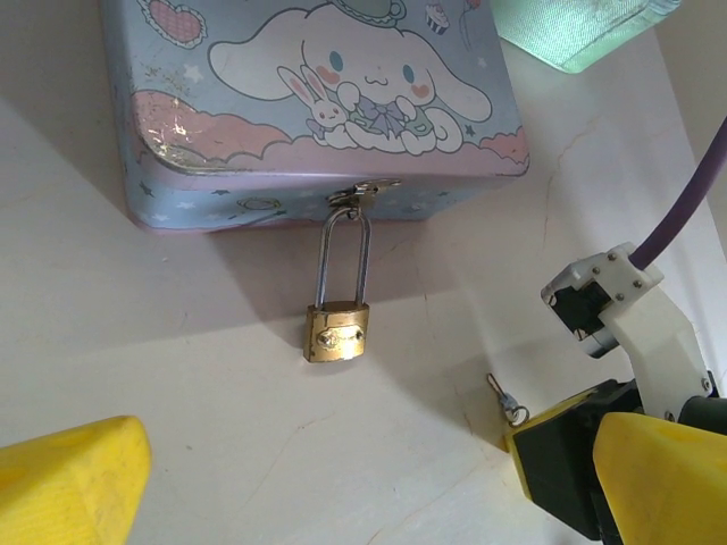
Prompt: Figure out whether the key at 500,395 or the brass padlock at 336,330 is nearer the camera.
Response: brass padlock

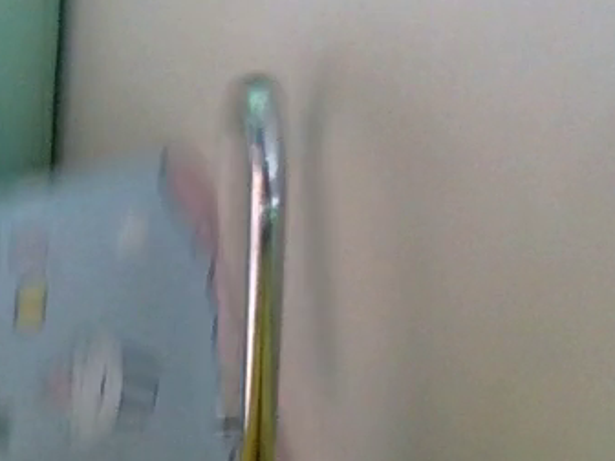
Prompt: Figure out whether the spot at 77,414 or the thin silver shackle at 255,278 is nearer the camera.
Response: thin silver shackle at 255,278

